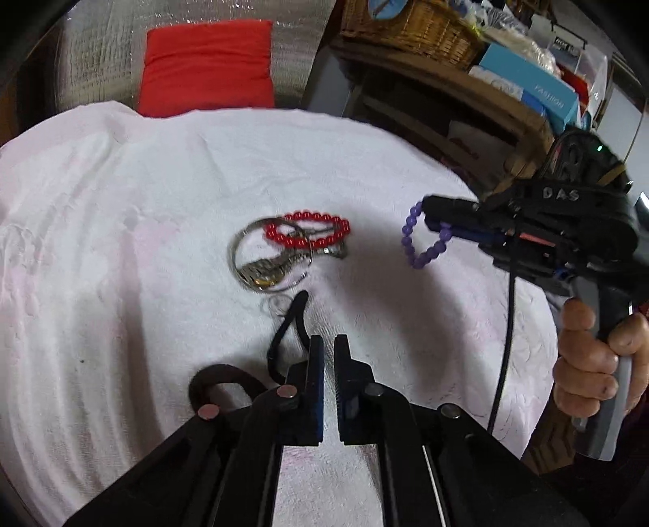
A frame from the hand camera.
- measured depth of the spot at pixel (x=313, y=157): 32.2 centimetres
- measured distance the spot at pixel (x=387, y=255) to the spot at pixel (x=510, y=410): 20.2 centimetres
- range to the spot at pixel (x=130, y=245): 16.0 centimetres
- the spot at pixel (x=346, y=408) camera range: 7.2 centimetres
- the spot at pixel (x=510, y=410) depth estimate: 16.3 centimetres
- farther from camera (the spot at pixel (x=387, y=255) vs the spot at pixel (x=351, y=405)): the spot at pixel (x=387, y=255)
